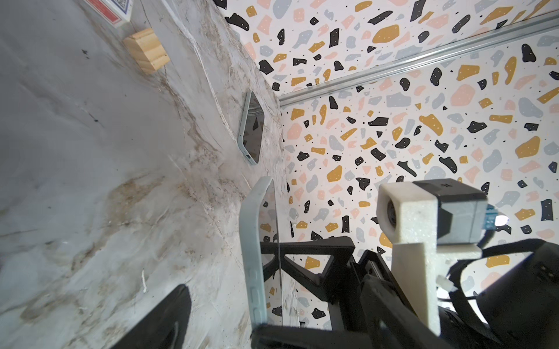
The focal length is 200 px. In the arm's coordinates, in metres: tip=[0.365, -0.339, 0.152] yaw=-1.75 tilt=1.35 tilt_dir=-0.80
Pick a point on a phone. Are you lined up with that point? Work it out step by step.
Phone: pixel (249, 141)
Where the gripper would land if it went straight down: (88, 295)
Offset right in the image ≈ 0.178 m
Offset up in the image ≈ 0.247 m
Image right, in the arm's axes = (cos(yaw), sin(yaw)) = (cos(-1.75), sin(-1.75)) = (-0.178, -0.984)
Image up, in the arm's axes = (-sin(yaw), cos(yaw)) = (0.984, -0.178)
Move = offset right × image right + offset up × image up = 0.178 × (-0.178, -0.984) + 0.247 × (0.984, -0.178) = (0.211, -0.219) m
New position = tip + move = (0.365, -0.339) + (0.211, -0.219) = (0.576, -0.558) m
Length of the move = √(0.211² + (-0.219)²) = 0.304 m
Lined up (within 0.02 m)? 0.304 ≥ 0.02, so no
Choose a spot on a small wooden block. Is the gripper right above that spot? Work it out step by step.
Small wooden block: pixel (142, 44)
Where the gripper would land if it went straight down: (88, 295)
Offset right in the image ≈ -0.038 m, after correcting for the viewing angle (in raw pixels, the point is right of the landing spot)
Offset up in the image ≈ 0.198 m
Image right, in the arm's axes = (cos(yaw), sin(yaw)) = (cos(-1.75), sin(-1.75)) = (-0.178, -0.984)
Image up, in the arm's axes = (-sin(yaw), cos(yaw)) = (0.984, -0.178)
Move = offset right × image right + offset up × image up = -0.038 × (-0.178, -0.984) + 0.198 × (0.984, -0.178) = (0.202, 0.002) m
New position = tip + move = (0.365, -0.339) + (0.202, 0.002) = (0.567, -0.337) m
Length of the move = √(0.202² + 0.002²) = 0.202 m
Lined up (within 0.02 m)? 0.202 ≥ 0.02, so no
